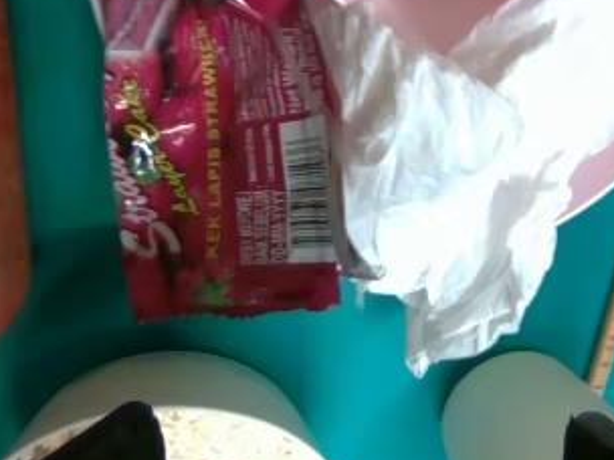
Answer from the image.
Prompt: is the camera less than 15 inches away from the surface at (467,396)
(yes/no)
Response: Yes.

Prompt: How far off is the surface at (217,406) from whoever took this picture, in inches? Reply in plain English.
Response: 7.6 inches from the camera.

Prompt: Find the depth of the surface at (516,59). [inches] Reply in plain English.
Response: It's 5.1 inches away.

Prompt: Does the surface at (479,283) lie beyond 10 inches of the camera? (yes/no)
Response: No.

